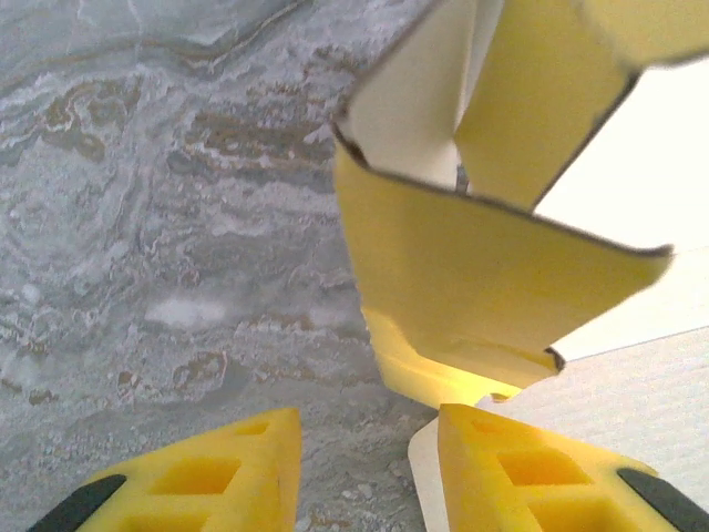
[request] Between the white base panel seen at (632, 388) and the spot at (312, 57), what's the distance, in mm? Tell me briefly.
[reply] Close to 199 millimeters.
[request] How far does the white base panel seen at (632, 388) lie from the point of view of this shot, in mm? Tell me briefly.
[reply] I'd estimate 153 millimeters.
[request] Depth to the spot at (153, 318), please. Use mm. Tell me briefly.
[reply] The camera is 175 millimeters from the spot at (153, 318).
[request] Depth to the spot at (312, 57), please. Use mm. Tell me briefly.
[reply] The depth is 213 millimeters.
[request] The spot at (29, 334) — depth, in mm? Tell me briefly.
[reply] About 178 millimeters from the camera.
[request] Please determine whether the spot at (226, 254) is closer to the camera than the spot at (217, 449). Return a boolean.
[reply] False
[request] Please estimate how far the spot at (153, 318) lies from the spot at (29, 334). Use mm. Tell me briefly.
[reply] My estimate is 53 millimeters.
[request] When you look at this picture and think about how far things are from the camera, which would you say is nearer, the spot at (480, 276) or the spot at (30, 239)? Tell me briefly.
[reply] the spot at (480, 276)
